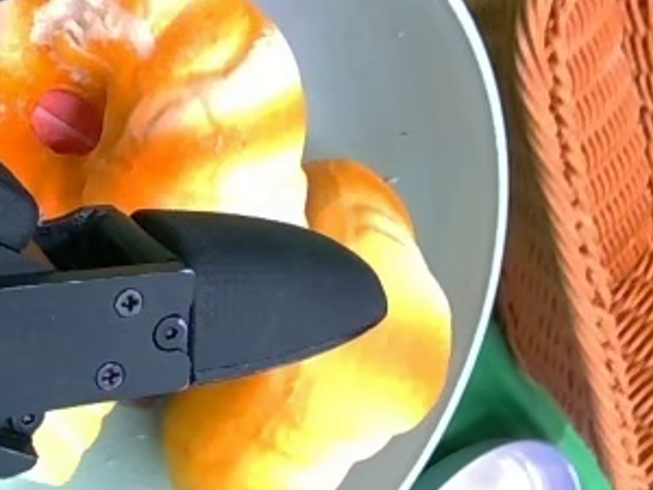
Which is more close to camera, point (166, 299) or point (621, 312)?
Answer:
point (166, 299)
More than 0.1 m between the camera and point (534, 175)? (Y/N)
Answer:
Y
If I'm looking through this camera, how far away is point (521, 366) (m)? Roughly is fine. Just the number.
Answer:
0.46
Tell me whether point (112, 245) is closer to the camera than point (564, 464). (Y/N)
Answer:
Y
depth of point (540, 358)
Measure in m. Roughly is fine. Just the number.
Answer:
0.43
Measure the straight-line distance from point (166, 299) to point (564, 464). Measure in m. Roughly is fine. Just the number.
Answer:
0.43
